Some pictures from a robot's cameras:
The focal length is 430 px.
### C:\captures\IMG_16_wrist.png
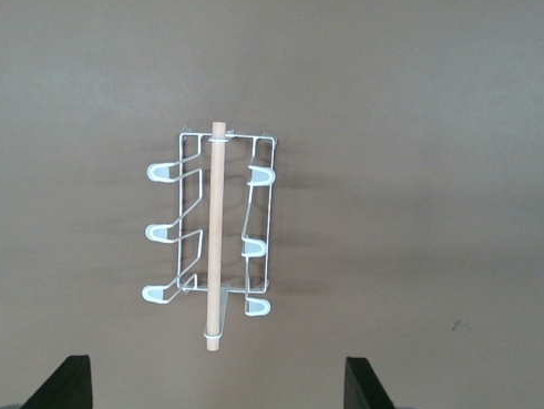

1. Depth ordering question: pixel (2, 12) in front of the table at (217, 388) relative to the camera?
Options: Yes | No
Yes
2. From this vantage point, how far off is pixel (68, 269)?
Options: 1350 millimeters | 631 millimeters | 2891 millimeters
631 millimeters
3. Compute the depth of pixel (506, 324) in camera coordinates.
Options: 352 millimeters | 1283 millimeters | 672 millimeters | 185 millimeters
672 millimeters
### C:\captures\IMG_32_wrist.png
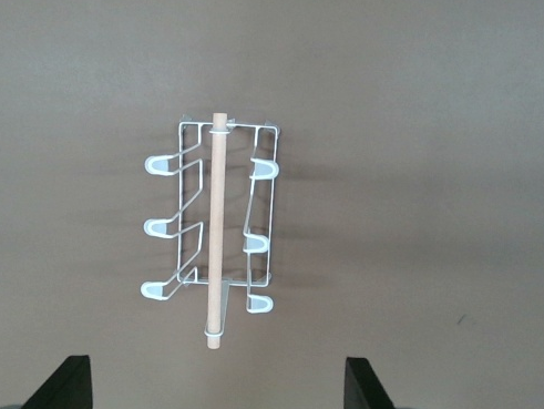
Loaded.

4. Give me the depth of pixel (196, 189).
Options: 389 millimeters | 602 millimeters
602 millimeters
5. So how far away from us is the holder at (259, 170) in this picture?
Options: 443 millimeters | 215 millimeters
443 millimeters
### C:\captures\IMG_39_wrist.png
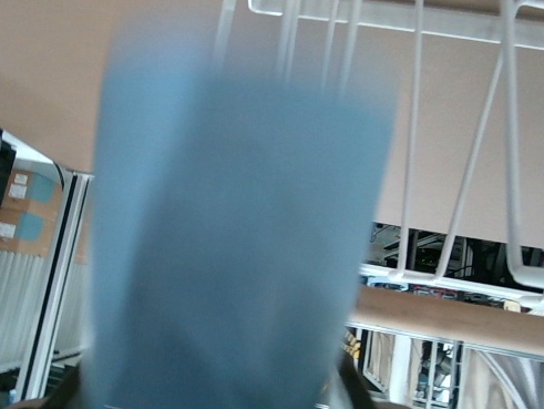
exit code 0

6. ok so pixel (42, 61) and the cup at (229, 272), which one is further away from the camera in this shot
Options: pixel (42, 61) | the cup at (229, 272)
pixel (42, 61)
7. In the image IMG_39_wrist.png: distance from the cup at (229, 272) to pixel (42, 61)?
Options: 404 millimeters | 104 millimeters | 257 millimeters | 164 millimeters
404 millimeters
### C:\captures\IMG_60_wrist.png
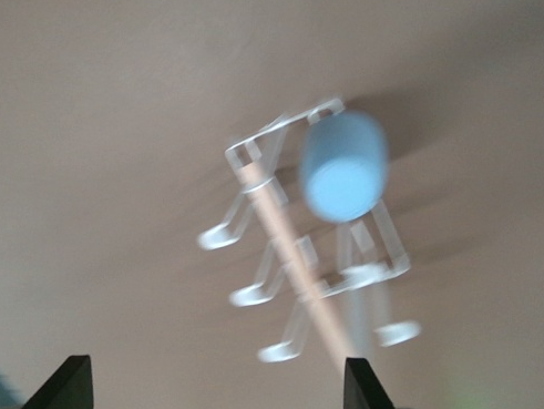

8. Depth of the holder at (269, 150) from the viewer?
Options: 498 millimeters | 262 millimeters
498 millimeters
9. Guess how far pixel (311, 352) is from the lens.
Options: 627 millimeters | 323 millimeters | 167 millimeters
627 millimeters
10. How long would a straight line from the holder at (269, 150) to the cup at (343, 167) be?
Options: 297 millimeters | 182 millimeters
182 millimeters
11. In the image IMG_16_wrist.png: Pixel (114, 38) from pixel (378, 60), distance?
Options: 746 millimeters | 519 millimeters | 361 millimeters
361 millimeters
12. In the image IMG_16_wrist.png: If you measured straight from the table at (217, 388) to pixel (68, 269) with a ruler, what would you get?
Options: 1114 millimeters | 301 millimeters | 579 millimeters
301 millimeters
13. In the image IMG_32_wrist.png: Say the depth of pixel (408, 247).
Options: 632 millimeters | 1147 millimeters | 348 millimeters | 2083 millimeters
632 millimeters
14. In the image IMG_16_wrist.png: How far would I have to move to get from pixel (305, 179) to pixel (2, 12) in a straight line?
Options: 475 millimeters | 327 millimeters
475 millimeters
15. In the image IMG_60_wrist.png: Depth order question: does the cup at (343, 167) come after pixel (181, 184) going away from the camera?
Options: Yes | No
No
